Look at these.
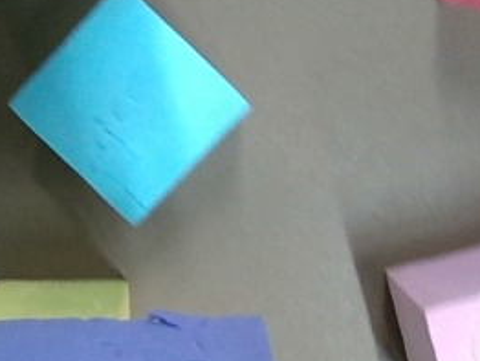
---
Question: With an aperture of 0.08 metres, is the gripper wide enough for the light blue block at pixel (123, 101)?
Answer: yes

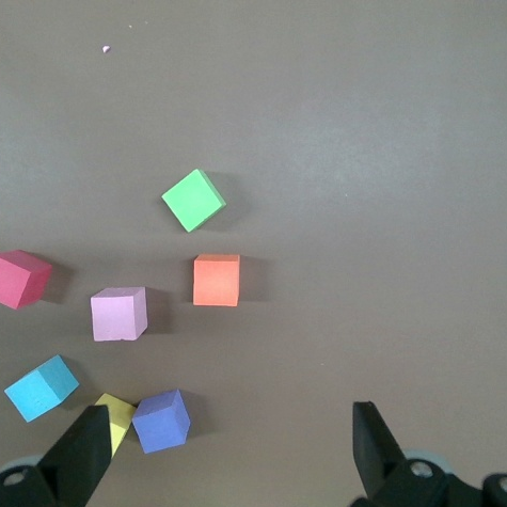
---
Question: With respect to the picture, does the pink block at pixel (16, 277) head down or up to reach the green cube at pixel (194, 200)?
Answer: up

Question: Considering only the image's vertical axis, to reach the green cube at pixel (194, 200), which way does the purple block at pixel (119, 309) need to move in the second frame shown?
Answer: up

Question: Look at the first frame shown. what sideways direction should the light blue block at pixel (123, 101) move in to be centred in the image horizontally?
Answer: right

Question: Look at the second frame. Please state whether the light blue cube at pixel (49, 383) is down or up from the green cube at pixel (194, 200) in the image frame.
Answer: down

